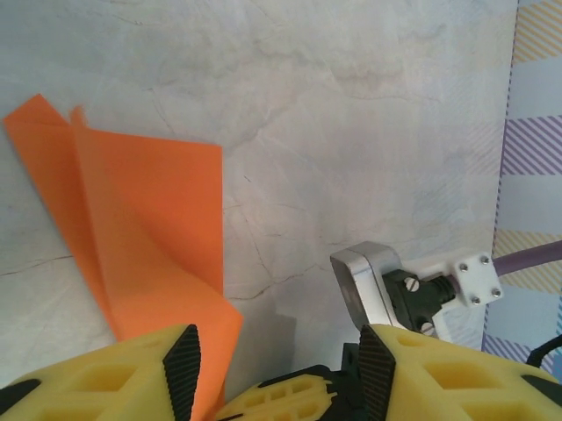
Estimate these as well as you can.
Prompt: How far does the spot at pixel (333, 31) lie from the point of view of this shot?
Response: around 8.2 inches

Prompt: How far does the spot at pixel (133, 93) lie from the point of view of this shot?
Response: around 5.1 inches

Prompt: How far does the spot at pixel (506, 190) lie from the point of view of this shot?
Response: around 21.6 inches

Prompt: How far does the spot at pixel (312, 152) lie from the point of view of this shot?
Response: around 8.0 inches

Prompt: How far does the spot at pixel (428, 117) lie from the point of view of this shot?
Response: around 12.3 inches

Prompt: How far does the spot at pixel (450, 301) lie from the point of view of this shot?
Response: around 5.6 inches

Prompt: Not the pixel distance, the real one: how far is the spot at pixel (506, 190) from the spot at pixel (312, 152)?
Response: around 19.3 inches

Prompt: What distance separates the spot at pixel (339, 260) from the camera?
Response: around 6.4 inches

